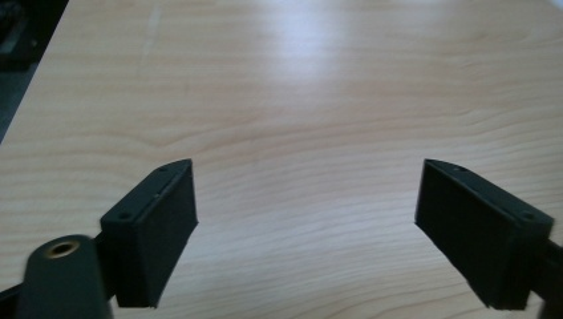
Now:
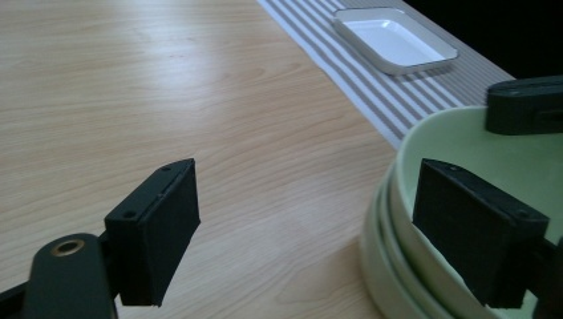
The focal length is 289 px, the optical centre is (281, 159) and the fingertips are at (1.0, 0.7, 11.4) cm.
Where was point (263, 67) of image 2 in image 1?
[527, 29]
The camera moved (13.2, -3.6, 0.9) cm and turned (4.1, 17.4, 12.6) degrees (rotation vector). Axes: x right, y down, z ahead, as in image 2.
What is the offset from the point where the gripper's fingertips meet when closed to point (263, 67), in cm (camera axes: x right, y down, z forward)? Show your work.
Match in image 1: (527, 29)
Lens distortion: small
Corrected for the turn = (527, 29) rotated by (-4.1, -17.4, -12.6) degrees = (376, 39)
Shift in x = 376 - 263 = 113 px
Pixels from centre = 376 - 281 = 95 px
Depth = (focal length * move right - pixels from centre * move ahead) / shift = (289 * 13.2 - 95 * 0.9) / 113 = (3814.8 - 85.5) / 113 = 3729.3 / 113 = 33.0 cm
Right of the camera = (x - centre x) * depth / focal length = (263 - 281) * 33.0 / 289 = -2.1 cm
Down from the camera = (y - centre y) * depth / focal length = (67 - 159) * 33.0 / 289 = -10.5 cm
Offset = (right, down, depth) - fingertips = (-2.1, -10.5, 33.0) - (1.0, 0.7, 11.4) = (-3.1, -11.2, 21.6) cm
Between the fingers? no
